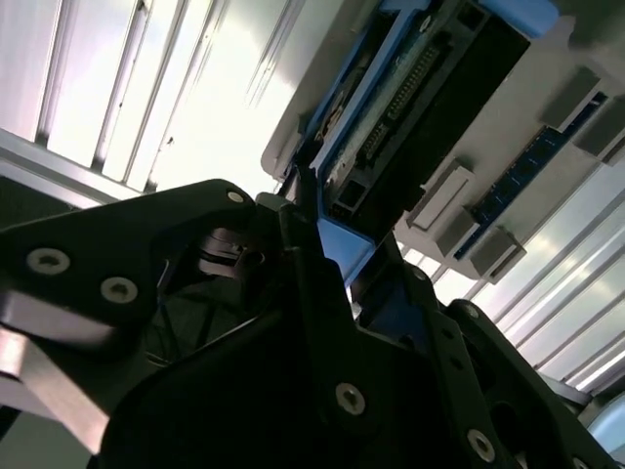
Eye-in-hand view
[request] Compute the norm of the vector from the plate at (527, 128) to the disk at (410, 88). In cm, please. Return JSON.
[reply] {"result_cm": 19.9}
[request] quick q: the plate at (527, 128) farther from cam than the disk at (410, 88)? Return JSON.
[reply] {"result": true}
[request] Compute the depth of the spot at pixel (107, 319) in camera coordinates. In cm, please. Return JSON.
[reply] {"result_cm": 6.0}
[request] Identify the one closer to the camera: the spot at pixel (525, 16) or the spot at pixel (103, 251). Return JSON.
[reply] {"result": "spot at pixel (103, 251)"}
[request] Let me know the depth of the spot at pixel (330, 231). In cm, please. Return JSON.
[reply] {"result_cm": 12.0}
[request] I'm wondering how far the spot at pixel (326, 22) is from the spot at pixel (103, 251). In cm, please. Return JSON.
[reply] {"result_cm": 21.8}
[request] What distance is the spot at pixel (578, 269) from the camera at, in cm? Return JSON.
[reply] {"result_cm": 32.8}
